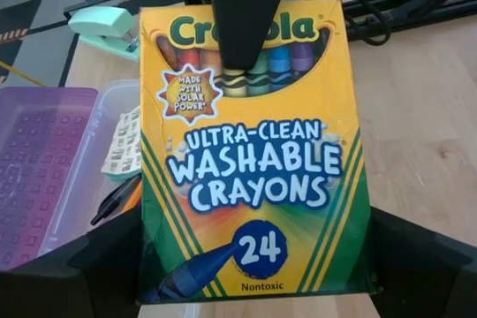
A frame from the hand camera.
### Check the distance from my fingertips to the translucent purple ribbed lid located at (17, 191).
About 28.5 cm.

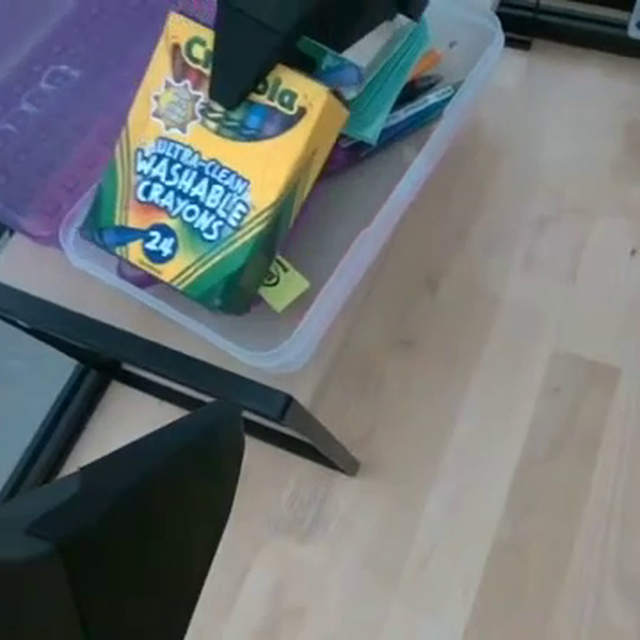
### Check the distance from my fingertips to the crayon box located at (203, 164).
About 17.5 cm.

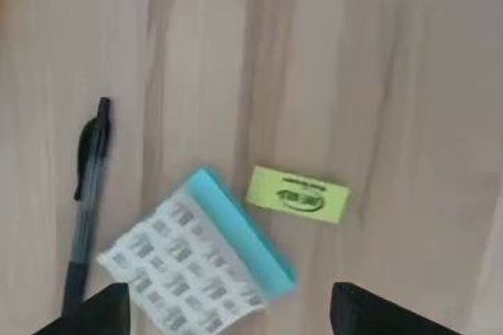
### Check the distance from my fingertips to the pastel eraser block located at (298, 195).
About 13.2 cm.

